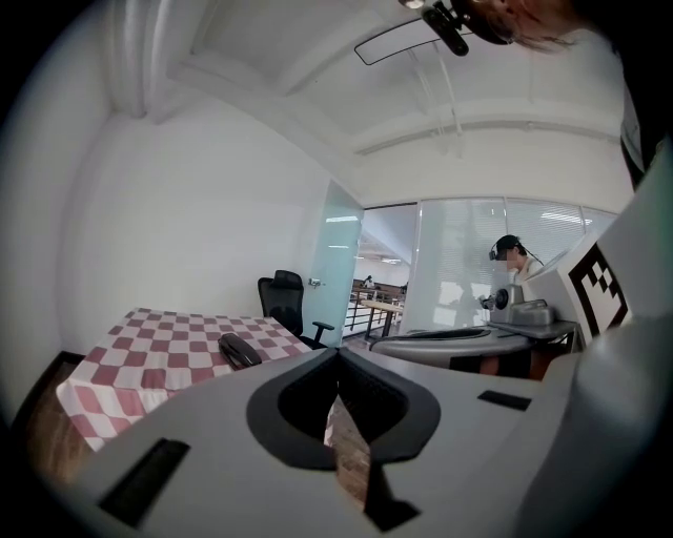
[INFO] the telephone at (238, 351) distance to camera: 43 centimeters
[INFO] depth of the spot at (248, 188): 127 centimeters
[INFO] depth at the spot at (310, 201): 180 centimeters
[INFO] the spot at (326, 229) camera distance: 201 centimeters
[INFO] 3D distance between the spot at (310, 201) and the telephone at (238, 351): 175 centimeters
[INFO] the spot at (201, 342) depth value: 47 centimeters
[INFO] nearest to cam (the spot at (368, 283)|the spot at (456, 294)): the spot at (456, 294)
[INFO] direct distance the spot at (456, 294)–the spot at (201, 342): 225 centimeters
